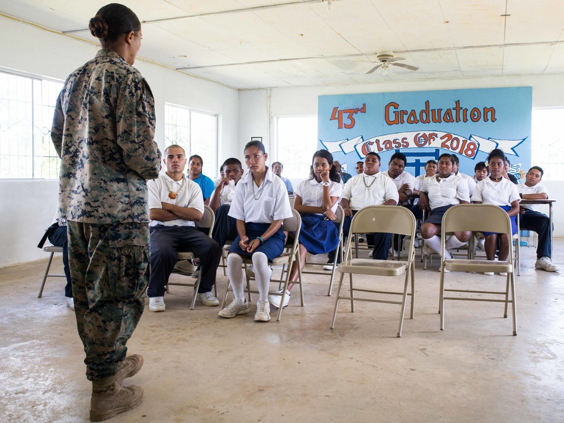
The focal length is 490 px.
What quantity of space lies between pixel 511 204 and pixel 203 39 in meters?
4.67

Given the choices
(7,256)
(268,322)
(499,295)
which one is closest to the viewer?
(268,322)

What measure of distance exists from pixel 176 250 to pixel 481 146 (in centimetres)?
743

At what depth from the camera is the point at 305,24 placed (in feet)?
20.6

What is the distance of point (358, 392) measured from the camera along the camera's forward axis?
237 cm

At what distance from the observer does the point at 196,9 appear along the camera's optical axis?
18.8 ft

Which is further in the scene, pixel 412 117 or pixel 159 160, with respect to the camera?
pixel 412 117

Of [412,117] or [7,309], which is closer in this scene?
[7,309]

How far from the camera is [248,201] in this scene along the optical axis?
393cm

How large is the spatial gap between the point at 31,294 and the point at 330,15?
4.44 m

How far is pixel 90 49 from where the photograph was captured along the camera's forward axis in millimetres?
7030

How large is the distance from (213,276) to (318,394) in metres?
2.01

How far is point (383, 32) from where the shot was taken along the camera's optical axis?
6.58 metres

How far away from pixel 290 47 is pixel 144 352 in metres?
5.70

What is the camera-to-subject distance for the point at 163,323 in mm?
3524

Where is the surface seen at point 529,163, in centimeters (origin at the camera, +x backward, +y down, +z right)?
(-921, -89, 464)

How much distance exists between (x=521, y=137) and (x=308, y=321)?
24.4ft

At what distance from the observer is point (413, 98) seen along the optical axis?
9.88 metres

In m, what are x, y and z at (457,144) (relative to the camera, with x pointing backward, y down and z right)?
(-9.65, -1.31, 3.44)

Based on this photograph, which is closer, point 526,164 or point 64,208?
point 64,208

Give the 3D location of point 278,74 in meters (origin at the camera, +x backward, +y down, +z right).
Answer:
(-9.52, -2.63, -0.07)

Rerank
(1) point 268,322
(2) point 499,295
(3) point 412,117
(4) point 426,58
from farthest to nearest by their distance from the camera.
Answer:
(3) point 412,117
(4) point 426,58
(2) point 499,295
(1) point 268,322

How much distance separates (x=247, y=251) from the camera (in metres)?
3.67
